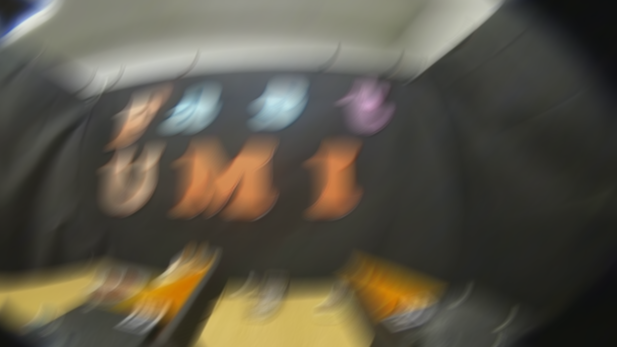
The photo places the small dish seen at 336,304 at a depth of 63.6 centimetres.
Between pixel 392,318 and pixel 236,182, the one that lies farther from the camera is pixel 236,182.
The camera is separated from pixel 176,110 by 91.2 centimetres.
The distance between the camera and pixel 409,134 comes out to 98.4 centimetres.
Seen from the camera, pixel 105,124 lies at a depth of 88.3 centimetres.
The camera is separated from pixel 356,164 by 93.0 centimetres.
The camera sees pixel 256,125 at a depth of 92.3 centimetres.
